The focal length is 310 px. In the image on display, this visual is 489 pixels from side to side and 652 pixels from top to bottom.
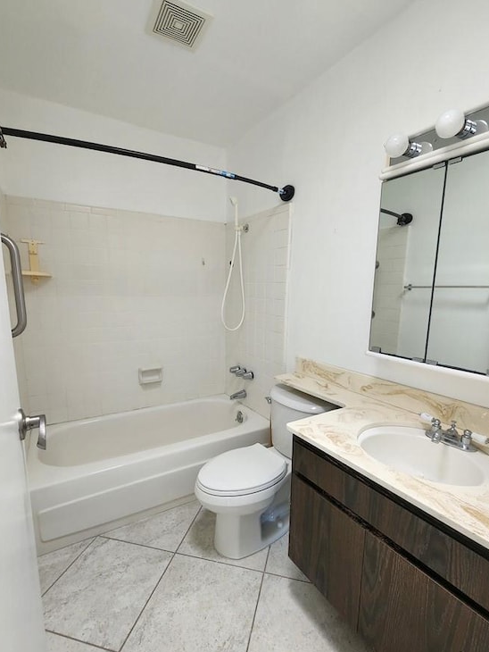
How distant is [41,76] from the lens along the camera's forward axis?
1718mm

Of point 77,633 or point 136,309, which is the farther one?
point 136,309

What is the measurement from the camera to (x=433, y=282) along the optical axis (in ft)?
3.92

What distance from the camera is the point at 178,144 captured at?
2353 millimetres

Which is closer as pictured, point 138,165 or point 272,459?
point 272,459

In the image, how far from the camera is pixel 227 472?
57.1 inches

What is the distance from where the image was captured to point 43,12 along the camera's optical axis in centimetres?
134

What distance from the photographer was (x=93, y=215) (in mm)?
2127

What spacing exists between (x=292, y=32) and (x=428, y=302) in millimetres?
1301

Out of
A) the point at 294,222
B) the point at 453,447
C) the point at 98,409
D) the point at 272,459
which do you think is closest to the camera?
the point at 453,447

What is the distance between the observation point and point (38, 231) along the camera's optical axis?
1981 mm

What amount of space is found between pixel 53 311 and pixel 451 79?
234cm

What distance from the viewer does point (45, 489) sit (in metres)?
1.44

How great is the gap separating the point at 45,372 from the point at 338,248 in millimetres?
2008

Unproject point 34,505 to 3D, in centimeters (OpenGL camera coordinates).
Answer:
(-101, -87, -142)

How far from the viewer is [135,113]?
81.1 inches

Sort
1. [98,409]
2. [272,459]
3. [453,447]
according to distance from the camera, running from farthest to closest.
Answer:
[98,409] > [272,459] > [453,447]

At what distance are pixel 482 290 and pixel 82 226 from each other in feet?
7.35

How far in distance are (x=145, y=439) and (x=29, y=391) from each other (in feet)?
2.83

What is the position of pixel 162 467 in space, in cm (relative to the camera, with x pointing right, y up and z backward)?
(-47, -82, -172)

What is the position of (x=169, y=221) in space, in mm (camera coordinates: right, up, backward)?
(-567, 789, -2385)

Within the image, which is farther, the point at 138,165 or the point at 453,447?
the point at 138,165

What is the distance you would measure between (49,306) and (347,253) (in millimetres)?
1883
